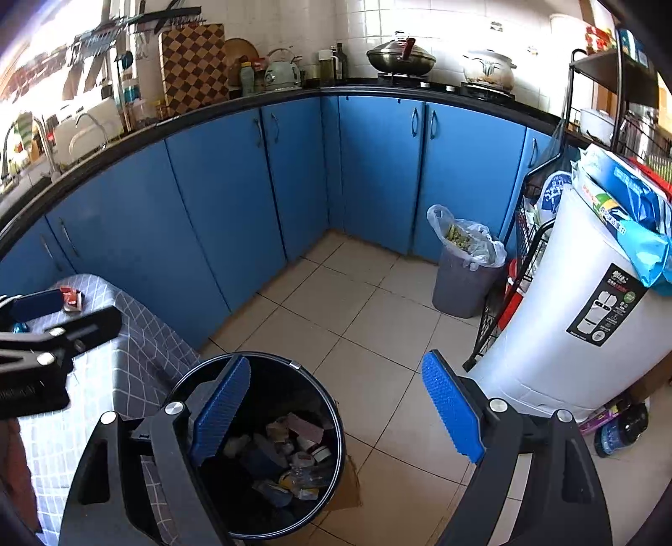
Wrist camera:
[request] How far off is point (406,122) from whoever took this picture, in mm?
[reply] 782 millimetres.
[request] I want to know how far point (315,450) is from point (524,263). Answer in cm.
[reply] 55.5 centimetres.
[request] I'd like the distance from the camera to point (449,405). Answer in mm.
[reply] 84 millimetres.
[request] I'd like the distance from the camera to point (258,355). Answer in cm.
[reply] 27.8 centimetres.
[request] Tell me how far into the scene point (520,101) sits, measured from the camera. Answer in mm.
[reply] 768 millimetres.
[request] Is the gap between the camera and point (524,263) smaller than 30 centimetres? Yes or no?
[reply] No.
